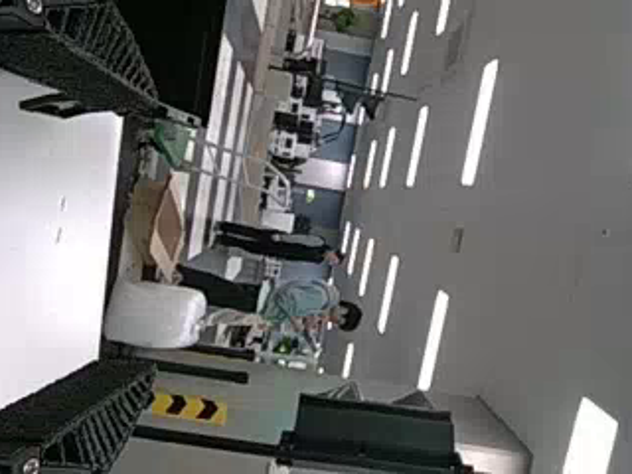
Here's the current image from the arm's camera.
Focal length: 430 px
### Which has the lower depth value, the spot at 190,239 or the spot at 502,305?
spot at 502,305

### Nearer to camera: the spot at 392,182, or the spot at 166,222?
spot at 166,222

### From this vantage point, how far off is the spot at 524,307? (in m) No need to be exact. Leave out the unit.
3.0

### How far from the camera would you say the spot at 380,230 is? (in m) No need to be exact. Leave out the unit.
8.3

